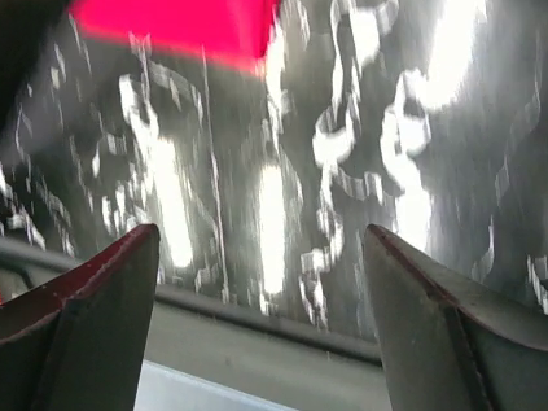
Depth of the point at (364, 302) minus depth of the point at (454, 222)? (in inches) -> 3.1 inches
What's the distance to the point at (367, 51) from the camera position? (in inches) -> 9.9 inches
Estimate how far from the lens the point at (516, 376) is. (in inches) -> 2.5 inches
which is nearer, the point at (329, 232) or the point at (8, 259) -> the point at (329, 232)
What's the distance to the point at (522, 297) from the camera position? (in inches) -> 13.1 inches
